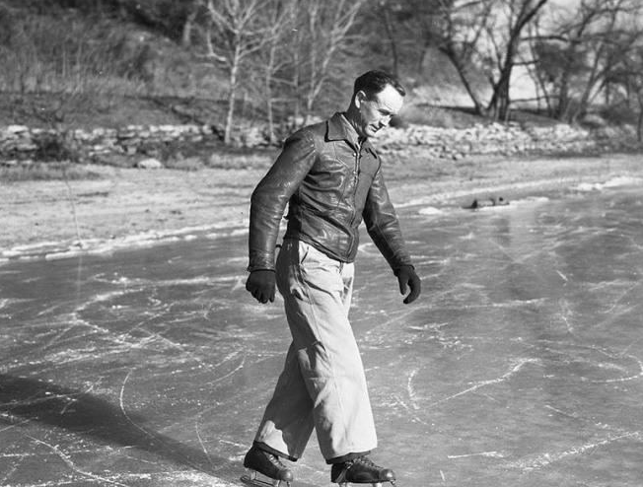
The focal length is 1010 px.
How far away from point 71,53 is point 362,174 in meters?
25.0

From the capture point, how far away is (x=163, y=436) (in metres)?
4.91

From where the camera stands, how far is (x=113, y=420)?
5.20m

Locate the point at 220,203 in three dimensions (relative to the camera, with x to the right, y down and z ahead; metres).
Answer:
(-1.63, -0.64, 16.40)

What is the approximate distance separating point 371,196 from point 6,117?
18292 mm

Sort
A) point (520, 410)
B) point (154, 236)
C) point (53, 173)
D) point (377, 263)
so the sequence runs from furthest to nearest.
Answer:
point (53, 173) > point (154, 236) > point (377, 263) > point (520, 410)

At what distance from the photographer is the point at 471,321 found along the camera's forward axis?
7.51 meters

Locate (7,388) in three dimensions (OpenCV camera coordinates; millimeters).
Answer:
(-1799, 834, 5846)

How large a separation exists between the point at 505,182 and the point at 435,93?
2150cm

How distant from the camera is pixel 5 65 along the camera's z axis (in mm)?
24129

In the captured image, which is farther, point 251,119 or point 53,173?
point 251,119

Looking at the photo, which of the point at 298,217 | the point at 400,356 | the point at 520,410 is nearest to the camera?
the point at 298,217

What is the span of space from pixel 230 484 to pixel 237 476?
0.33ft

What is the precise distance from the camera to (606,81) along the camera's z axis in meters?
43.1

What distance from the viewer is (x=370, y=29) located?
132 ft

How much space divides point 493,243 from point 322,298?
8.14 m

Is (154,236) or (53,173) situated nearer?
(154,236)

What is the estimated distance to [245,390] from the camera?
225 inches

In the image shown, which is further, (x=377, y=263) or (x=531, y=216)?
(x=531, y=216)

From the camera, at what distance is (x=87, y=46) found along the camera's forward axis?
28644mm

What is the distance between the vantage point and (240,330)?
7268 millimetres

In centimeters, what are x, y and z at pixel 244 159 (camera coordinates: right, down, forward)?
(-173, -188, 2266)

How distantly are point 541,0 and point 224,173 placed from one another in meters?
23.0
